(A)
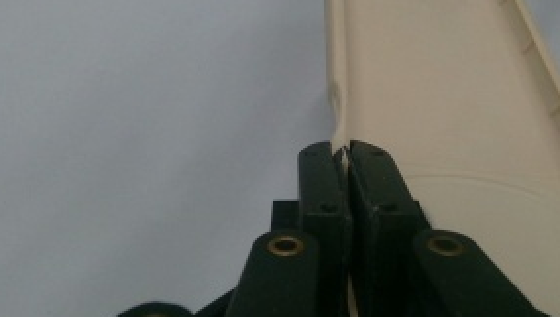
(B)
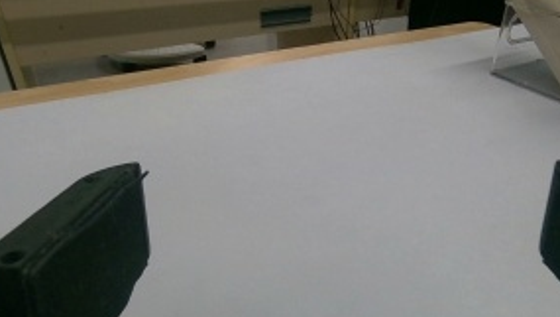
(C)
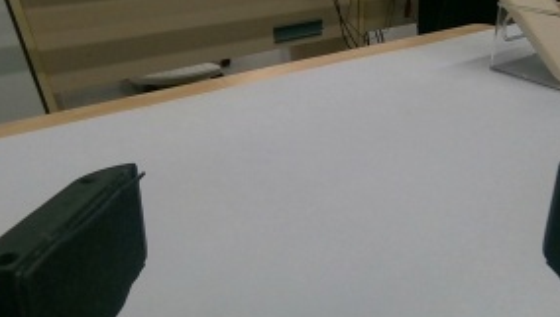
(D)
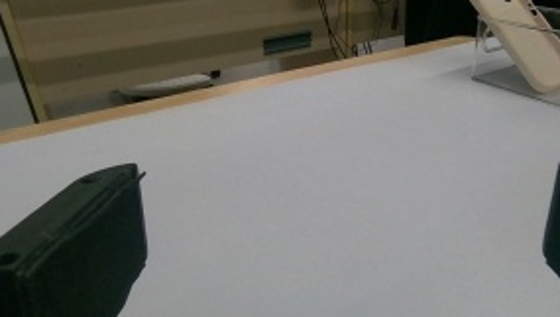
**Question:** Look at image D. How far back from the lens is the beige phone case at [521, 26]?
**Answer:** 434 millimeters

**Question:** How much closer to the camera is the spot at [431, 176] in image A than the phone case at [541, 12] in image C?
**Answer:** 289 millimeters

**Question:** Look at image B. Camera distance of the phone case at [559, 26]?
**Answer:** 379 millimeters

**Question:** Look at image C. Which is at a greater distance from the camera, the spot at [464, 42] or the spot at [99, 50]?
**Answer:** the spot at [99, 50]

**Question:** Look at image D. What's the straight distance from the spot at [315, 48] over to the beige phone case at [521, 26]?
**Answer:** 1335 millimeters

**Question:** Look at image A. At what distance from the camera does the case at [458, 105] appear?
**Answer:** 148 millimeters

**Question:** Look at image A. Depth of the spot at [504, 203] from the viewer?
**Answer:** 120 millimeters

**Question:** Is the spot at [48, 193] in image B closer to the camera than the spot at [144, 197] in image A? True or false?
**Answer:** false

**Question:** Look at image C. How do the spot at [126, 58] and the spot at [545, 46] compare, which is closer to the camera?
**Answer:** the spot at [545, 46]

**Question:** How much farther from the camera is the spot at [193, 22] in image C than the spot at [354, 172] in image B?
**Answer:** 1177 millimeters

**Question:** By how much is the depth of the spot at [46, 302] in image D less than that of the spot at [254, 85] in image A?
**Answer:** 171 millimeters

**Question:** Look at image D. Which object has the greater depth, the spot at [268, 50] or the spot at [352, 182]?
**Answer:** the spot at [268, 50]

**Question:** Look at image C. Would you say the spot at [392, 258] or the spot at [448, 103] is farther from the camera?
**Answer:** the spot at [448, 103]

